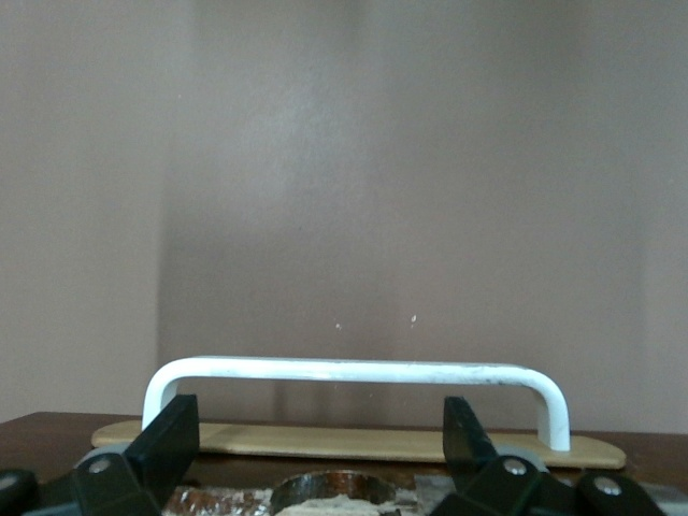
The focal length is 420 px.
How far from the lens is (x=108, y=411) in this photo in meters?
0.314

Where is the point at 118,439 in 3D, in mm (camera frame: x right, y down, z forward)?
(-100, 77, 181)

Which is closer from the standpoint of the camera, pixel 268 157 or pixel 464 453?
pixel 464 453

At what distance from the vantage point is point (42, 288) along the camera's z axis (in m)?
0.318

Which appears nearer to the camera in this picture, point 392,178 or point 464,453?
point 464,453

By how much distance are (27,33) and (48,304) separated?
21.1 centimetres

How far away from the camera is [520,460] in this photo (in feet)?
0.354

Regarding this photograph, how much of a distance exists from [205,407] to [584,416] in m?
0.275

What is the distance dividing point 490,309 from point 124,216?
0.926 ft

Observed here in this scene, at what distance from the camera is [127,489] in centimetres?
9.1

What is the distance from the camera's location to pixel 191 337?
1.022 feet

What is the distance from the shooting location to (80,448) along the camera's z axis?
197mm

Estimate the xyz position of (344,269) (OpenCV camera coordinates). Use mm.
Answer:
(-2, 5, 306)

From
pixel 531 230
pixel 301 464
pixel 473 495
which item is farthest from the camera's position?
pixel 531 230

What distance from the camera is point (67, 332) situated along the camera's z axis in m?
0.317

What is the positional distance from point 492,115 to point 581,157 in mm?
70

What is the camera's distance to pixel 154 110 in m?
0.315

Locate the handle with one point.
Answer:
(355, 370)
